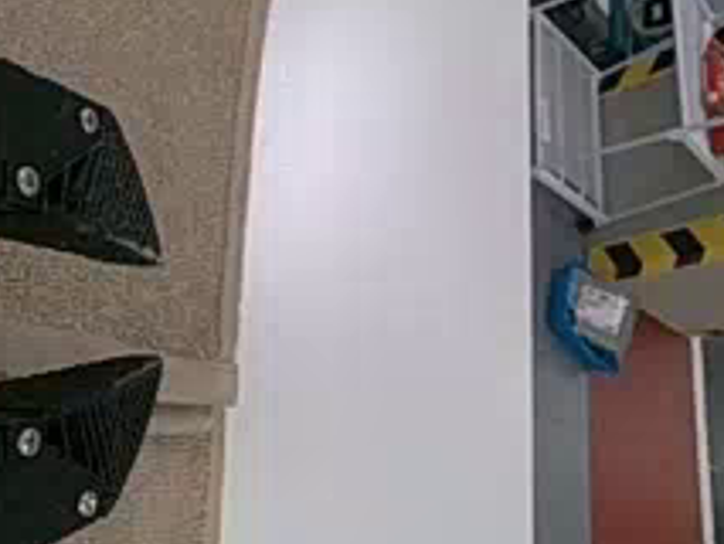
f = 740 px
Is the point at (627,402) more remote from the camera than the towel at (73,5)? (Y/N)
Y
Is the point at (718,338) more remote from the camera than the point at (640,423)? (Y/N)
Y
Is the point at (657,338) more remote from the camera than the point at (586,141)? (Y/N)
Y
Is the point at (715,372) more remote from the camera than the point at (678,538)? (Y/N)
Y
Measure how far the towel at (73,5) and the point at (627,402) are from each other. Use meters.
2.36
